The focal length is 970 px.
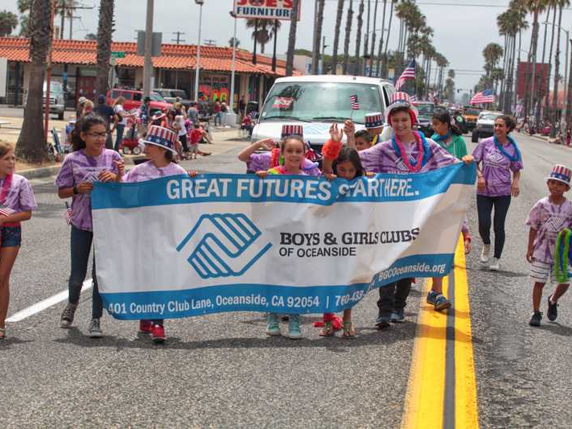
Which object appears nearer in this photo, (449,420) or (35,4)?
(449,420)

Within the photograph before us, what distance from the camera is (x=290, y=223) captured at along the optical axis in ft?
24.9

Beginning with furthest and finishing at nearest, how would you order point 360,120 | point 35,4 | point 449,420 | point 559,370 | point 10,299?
1. point 35,4
2. point 360,120
3. point 10,299
4. point 559,370
5. point 449,420

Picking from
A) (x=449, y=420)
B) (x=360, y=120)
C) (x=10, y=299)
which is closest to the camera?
(x=449, y=420)

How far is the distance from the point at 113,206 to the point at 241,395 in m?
2.10

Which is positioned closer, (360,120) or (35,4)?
(360,120)

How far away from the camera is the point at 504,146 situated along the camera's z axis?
11.5 m

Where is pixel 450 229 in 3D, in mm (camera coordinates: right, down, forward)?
(1412, 132, 8360)

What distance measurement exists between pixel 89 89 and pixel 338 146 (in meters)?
62.9

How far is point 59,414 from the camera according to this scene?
5457mm

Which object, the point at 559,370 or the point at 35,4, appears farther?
the point at 35,4

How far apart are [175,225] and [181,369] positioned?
1.31m

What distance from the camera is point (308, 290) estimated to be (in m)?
7.57

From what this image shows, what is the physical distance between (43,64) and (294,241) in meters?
18.5

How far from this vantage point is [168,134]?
23.9ft

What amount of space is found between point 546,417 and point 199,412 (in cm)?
205

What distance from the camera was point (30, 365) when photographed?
6531 millimetres

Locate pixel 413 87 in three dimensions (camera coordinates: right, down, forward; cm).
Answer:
(493, -493, 3766)

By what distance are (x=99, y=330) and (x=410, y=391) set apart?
8.31 feet

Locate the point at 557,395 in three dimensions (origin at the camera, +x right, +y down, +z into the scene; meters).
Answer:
(1.74, 1.16, 6.20)

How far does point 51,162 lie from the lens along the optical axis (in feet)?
82.3

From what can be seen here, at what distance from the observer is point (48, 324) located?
7.80m

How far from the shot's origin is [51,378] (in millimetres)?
6203
